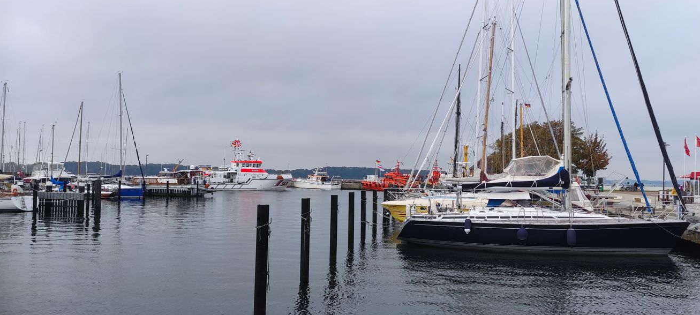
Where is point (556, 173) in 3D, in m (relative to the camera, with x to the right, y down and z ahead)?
(8.16, 0.65, 18.13)

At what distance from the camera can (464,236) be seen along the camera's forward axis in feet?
61.6

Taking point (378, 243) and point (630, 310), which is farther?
point (378, 243)

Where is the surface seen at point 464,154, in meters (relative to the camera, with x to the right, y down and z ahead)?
(10.03, -0.25, 40.13)

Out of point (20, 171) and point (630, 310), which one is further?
point (20, 171)

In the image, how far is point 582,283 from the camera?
45.5 ft

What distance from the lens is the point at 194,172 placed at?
76.1 meters

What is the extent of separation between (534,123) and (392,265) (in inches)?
1758

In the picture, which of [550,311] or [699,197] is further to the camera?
[699,197]

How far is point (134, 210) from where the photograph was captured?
132ft

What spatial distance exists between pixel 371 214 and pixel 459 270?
22.9 metres

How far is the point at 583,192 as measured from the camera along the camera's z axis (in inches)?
1104

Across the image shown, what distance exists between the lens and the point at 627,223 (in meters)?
16.7

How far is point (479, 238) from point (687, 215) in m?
7.40

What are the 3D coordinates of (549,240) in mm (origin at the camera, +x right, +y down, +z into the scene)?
(7653, 3203, 17586)

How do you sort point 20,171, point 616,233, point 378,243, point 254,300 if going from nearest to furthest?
1. point 254,300
2. point 616,233
3. point 378,243
4. point 20,171

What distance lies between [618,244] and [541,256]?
2.73 metres

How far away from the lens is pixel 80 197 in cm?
3229

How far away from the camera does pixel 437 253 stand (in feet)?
62.0

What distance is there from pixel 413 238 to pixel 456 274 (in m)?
5.24

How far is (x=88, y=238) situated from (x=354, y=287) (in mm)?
15551

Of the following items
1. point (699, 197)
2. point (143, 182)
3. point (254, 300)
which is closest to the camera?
point (254, 300)

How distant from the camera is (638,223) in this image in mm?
16675
